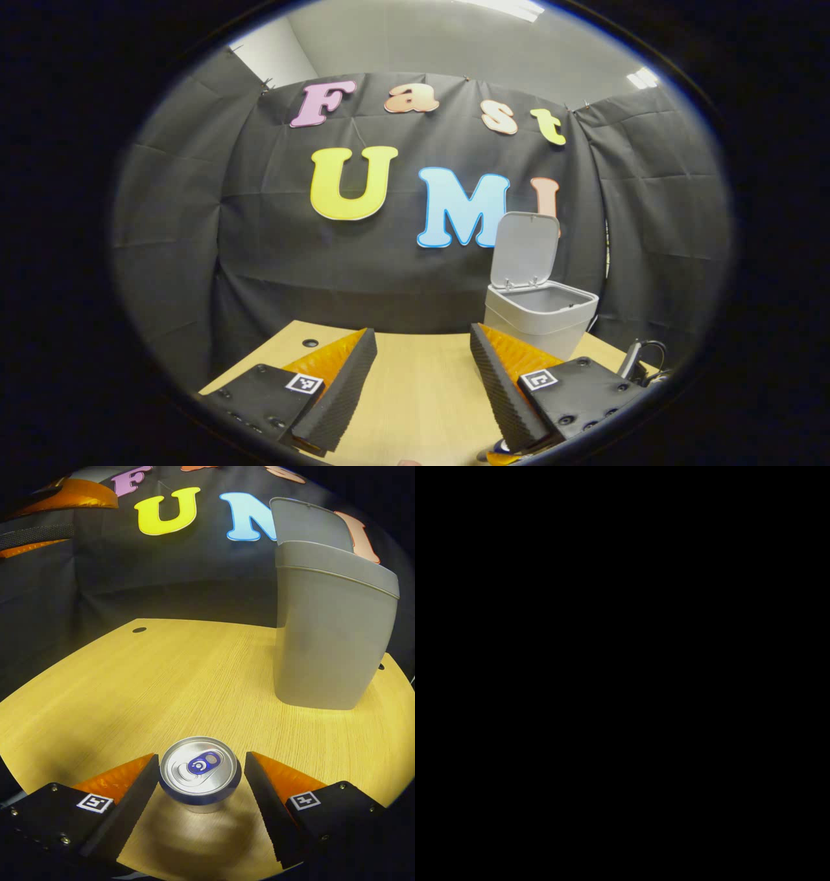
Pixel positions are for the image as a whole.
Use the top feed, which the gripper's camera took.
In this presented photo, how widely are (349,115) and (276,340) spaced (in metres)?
1.121

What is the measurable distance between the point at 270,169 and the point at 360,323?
0.847 meters

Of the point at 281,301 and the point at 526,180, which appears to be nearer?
the point at 281,301

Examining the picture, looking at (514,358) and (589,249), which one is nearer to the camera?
(514,358)

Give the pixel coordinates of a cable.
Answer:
[655,343]

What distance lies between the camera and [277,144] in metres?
0.731

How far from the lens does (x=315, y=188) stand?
2.409 feet

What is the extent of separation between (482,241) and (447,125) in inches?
24.48

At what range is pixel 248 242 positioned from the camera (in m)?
0.696

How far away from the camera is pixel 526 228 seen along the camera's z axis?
1.576 feet

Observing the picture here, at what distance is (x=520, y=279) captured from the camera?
0.505 metres

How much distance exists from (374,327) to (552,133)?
4.945ft

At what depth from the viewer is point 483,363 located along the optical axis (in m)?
0.096

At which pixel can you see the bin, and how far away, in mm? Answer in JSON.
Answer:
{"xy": [538, 313], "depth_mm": 281}

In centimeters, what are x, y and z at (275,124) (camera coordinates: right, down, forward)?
(-71.3, -65.6, 73.4)

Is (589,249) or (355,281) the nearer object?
(355,281)

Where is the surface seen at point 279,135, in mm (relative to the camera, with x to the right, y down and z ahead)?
(-654, -556, 735)

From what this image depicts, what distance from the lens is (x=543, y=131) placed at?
886mm

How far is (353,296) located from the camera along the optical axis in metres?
0.731
